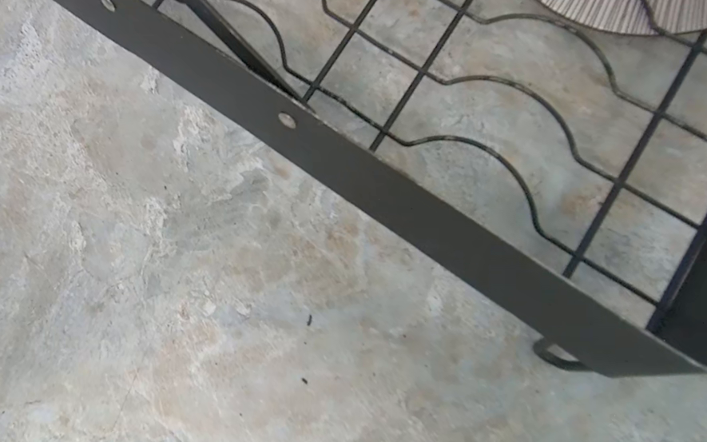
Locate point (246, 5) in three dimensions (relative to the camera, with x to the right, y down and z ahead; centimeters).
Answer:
(-5.3, -10.0, 26.4)

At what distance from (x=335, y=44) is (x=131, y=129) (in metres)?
0.115

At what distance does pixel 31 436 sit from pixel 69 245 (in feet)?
0.282

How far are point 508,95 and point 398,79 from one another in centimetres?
5.2

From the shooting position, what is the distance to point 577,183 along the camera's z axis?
29.5 centimetres

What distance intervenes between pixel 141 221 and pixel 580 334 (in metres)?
0.183

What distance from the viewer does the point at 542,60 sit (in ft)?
1.013

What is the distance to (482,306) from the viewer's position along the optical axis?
274 mm

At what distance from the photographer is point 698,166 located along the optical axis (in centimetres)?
30.7

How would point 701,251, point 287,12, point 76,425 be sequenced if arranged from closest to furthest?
point 76,425
point 701,251
point 287,12

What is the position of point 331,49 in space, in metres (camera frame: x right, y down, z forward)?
(-0.013, -0.084, 0.290)

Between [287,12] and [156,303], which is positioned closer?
[156,303]

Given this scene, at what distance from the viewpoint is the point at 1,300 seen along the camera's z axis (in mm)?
227

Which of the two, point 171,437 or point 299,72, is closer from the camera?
point 171,437

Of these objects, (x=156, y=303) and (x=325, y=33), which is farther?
(x=325, y=33)

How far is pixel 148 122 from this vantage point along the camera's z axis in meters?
0.264

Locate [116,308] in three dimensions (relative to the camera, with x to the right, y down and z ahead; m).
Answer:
(-0.112, 0.041, 0.238)

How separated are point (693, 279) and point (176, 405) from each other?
0.211 meters

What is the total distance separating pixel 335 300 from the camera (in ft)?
0.858

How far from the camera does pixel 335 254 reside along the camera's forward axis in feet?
0.875

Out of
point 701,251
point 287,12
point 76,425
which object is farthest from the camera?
point 287,12

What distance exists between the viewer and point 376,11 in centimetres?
30.0

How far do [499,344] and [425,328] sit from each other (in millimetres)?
31
